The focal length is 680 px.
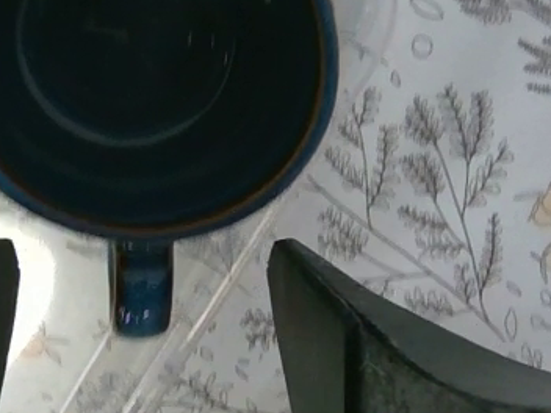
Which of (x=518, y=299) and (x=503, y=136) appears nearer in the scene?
(x=503, y=136)

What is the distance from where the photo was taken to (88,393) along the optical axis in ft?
0.72

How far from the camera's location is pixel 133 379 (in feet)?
0.72

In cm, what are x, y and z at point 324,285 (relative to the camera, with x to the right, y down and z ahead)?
(0.7, 1.3, 11.4)

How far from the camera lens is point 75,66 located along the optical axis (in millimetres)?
174

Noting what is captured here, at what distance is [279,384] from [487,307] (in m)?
0.07

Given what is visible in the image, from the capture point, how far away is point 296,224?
217 millimetres

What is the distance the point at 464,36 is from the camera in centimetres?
21.1

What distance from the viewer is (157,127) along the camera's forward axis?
0.18 metres

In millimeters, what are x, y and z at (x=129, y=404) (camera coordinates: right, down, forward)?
(-49, 66, 223)

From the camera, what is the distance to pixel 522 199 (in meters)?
0.23

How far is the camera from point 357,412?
0.310 feet

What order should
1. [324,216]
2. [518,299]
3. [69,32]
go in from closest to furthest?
1. [69,32]
2. [324,216]
3. [518,299]

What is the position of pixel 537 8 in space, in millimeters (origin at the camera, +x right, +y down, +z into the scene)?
(76, -59, 214)

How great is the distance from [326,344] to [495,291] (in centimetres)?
14.6

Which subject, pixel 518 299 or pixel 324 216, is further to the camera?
pixel 518 299

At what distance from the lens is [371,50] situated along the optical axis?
8.07 inches

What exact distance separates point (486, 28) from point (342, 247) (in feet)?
0.26

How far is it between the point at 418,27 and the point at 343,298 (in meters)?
0.12

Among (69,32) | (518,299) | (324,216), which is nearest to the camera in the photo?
(69,32)

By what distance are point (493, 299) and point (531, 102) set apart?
66mm

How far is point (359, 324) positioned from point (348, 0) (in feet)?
0.41
